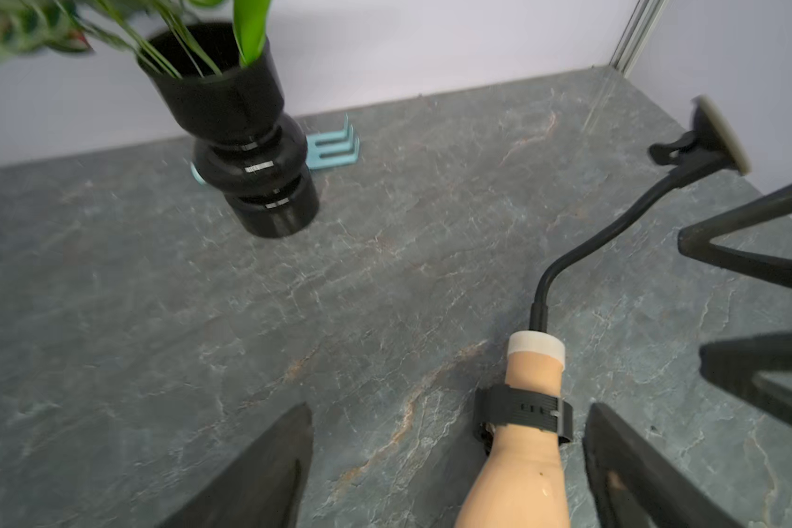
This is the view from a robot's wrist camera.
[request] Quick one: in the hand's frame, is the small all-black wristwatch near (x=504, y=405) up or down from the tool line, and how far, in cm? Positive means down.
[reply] 10.1
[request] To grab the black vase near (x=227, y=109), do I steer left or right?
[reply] left
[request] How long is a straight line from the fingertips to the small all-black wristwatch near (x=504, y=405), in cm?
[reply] 13.7
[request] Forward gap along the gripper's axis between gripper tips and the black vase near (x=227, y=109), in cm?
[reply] 21.9
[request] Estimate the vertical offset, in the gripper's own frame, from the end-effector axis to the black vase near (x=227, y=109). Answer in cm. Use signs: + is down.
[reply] -6.3
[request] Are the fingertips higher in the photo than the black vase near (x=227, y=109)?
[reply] no
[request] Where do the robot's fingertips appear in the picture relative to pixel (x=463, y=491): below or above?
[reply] above
